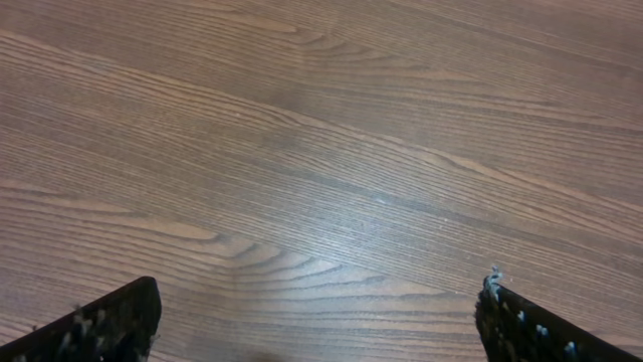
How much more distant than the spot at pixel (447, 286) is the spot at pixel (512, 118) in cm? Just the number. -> 7.4
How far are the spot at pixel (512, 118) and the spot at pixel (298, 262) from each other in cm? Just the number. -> 34.0
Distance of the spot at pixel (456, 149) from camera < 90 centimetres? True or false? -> true
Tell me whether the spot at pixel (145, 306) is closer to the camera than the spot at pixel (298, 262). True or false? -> true
